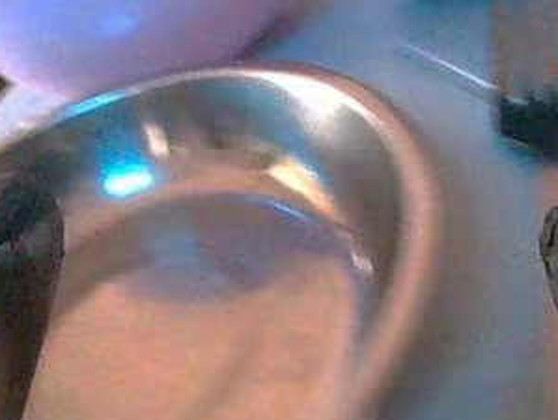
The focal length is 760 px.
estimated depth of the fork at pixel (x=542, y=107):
169 mm
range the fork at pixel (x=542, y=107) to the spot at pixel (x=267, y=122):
62 mm
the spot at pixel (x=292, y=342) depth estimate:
146 mm
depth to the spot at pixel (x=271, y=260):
165 mm
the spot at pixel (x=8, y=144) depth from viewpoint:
195 mm
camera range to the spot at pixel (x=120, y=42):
202 mm
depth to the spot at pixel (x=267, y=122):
177 mm
